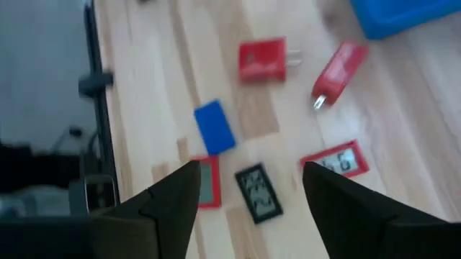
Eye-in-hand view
| the red stick near [338, 68] - width (millimeters) | 27 |
| the blue block near [215, 127] camera range (millimeters) | 283 |
| farther from viewpoint the red stick near [338, 68] vs the red plug near [263, 59] | red plug |
